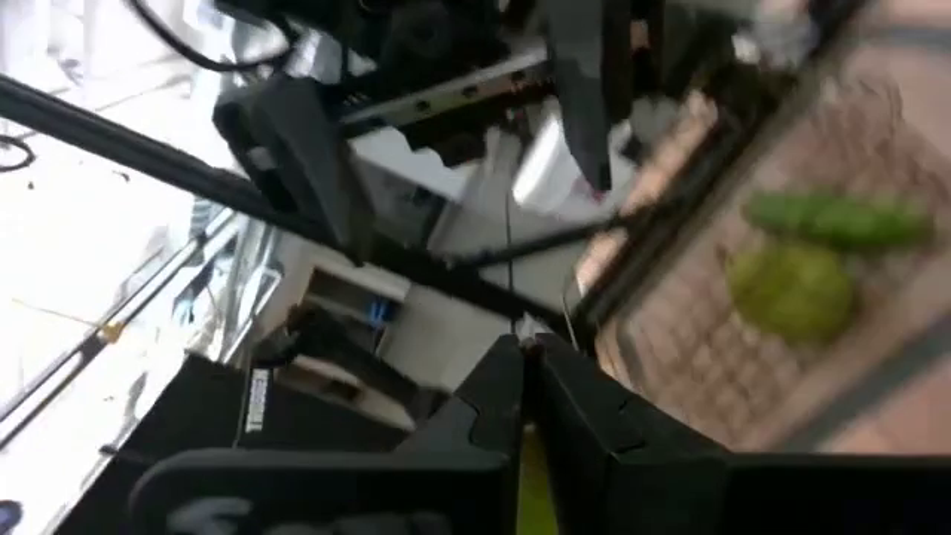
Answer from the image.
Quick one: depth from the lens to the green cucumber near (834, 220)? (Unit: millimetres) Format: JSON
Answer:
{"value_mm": 353}
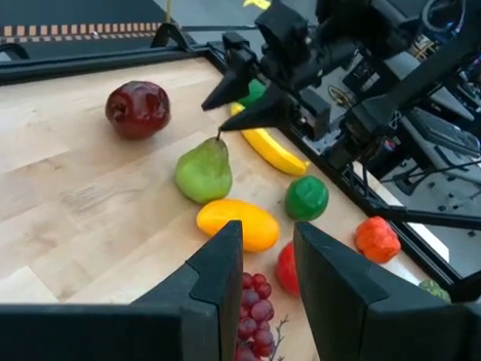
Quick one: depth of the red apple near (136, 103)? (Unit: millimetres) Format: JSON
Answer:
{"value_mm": 405}
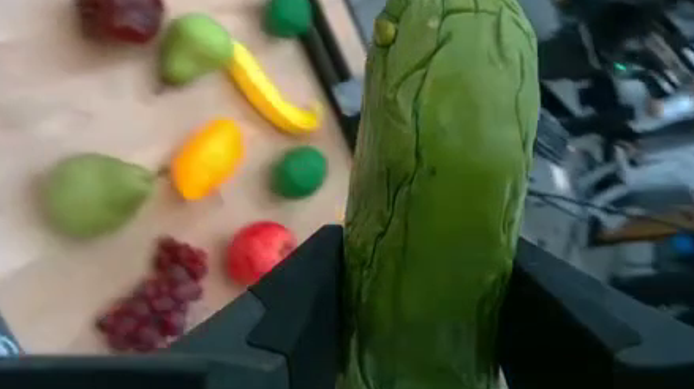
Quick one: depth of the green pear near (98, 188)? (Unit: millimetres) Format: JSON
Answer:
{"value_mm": 424}
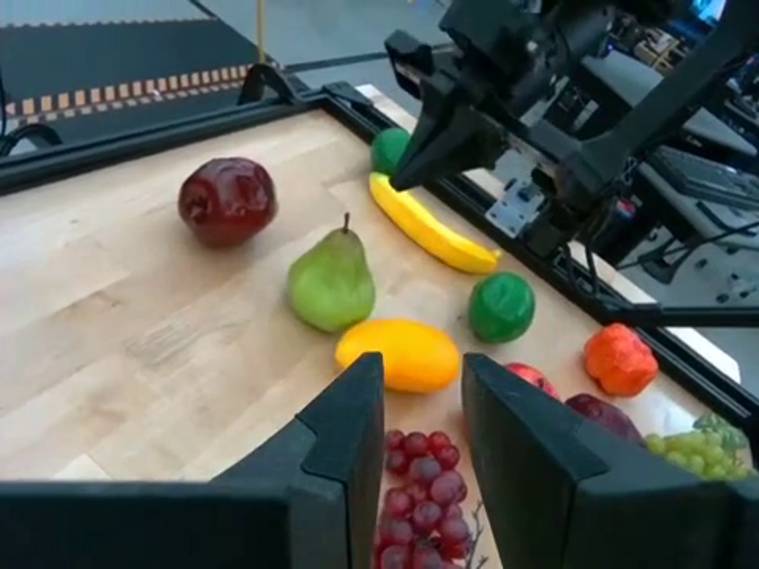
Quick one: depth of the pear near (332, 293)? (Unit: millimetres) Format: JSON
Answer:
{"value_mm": 416}
